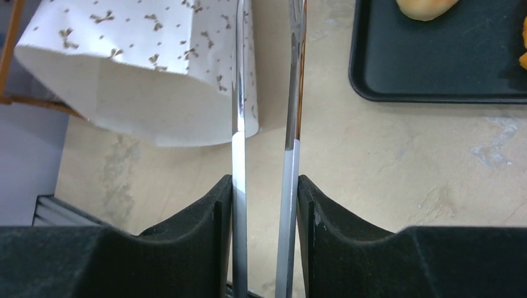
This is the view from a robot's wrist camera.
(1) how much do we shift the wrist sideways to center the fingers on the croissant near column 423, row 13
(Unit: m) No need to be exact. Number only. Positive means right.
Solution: 0.17
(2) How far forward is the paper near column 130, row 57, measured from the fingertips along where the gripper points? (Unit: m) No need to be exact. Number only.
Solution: 0.12
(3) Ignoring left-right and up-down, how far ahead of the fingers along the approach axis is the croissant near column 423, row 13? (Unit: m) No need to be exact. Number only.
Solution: 0.22
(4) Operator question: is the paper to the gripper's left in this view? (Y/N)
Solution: Y
